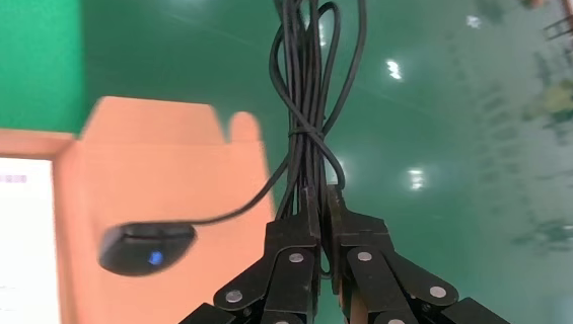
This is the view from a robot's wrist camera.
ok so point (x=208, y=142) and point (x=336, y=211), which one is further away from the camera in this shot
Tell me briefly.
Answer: The farther one is point (x=208, y=142).
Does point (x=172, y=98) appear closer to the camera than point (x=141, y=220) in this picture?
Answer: No.
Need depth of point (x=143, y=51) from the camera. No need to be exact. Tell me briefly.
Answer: About 23 inches from the camera.
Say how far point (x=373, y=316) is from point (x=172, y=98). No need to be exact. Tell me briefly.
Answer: Around 22 inches, point to point.
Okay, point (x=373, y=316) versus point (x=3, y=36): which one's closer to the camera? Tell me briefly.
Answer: Point (x=373, y=316) is closer.
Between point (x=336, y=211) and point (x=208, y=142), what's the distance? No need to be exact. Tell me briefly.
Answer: They're about 17 inches apart.
